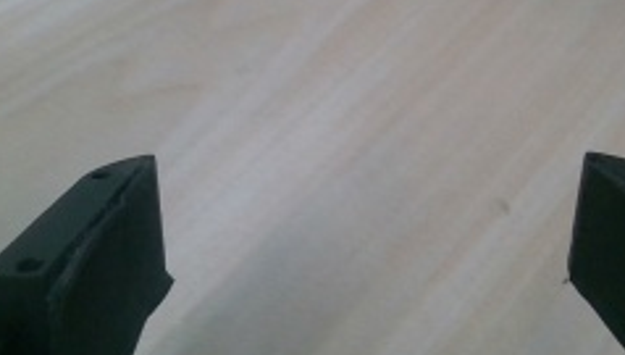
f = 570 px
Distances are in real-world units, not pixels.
Prompt: Please give distance of pixel (340,298) from pixel (313,14). Roughly is fine.
Response: About 9 cm

Prompt: What distance is pixel (581,332) from the camera at? Roughly is fine.
Response: About 15 cm

Prompt: How far does pixel (552,282) sit from pixel (27,74)? Roughly is fine.
Response: About 16 cm

Prompt: Please determine how far apart pixel (177,48) and pixel (518,159) are. Roughly is fine.
Response: About 11 cm

Prompt: What's the camera depth reading for pixel (552,282)? Roughly is fine.
Response: About 16 cm

Prompt: how far away is pixel (518,159) from the camera in this shot
Roughly is fine.
Response: About 17 cm

Prompt: How far does pixel (177,48) lie from the point of view of this shot? Roughly is fine.
Response: About 17 cm

